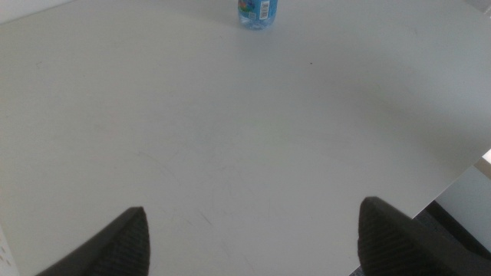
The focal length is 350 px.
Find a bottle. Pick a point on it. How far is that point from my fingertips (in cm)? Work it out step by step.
Where the fingertips would meet: pixel (259, 223), depth ~ 11.9 cm
Bottle: pixel (256, 21), depth ~ 55.2 cm
Ahead = object depth - fingertip depth = 55.2 - 11.9 = 43.3 cm
Right of the fingertips ~ 0.8 cm
Down from the fingertips ~ -21.6 cm
Total distance = sqrt(ahead**2 + right**2 + down**2) = sqrt(43.3**2 + 0.8**2 + (-21.6)**2) = 48.4 cm
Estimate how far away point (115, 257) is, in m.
0.090
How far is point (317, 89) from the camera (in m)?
0.507
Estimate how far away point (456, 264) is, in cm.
7.5
